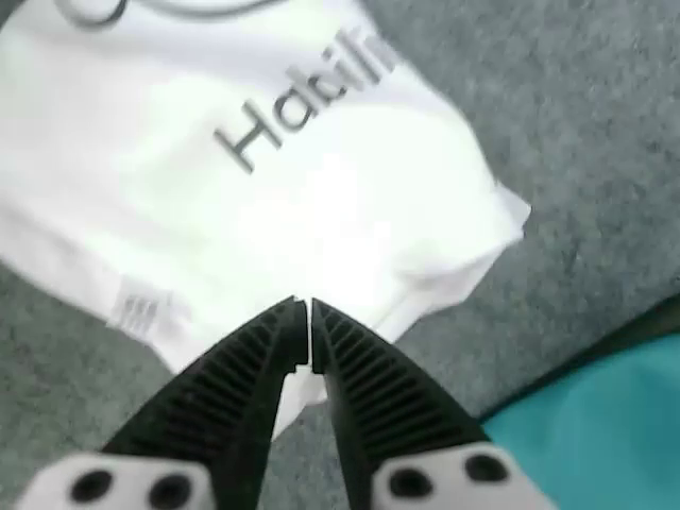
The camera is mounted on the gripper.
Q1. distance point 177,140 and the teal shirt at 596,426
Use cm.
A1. My estimate is 19.7 centimetres.

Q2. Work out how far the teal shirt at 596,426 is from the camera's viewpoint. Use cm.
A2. Roughly 19.5 centimetres.

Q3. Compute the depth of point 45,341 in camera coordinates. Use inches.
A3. 8.0 inches from the camera.

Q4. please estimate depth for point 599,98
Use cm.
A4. Point 599,98 sits about 18.4 centimetres away.

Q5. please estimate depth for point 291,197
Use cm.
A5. About 18.5 centimetres from the camera.

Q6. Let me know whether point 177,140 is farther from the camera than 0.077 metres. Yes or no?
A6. Yes

